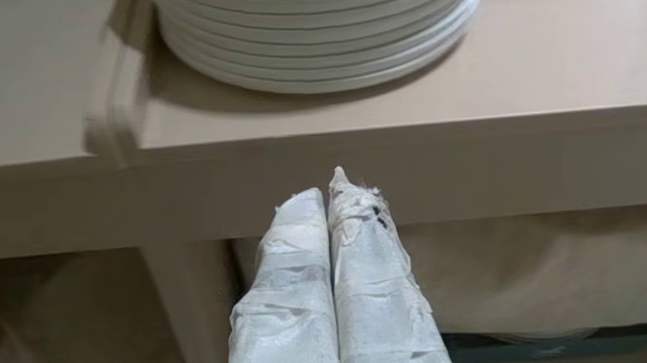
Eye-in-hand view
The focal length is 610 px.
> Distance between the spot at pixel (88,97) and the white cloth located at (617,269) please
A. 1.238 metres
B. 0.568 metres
B
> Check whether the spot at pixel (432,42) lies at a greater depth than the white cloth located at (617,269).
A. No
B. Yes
A
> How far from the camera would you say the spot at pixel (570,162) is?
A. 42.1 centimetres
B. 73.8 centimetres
A
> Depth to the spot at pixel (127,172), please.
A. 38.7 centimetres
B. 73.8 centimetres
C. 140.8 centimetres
A
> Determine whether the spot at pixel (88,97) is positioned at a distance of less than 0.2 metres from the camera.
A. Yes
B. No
B
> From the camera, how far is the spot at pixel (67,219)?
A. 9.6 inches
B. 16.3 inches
B
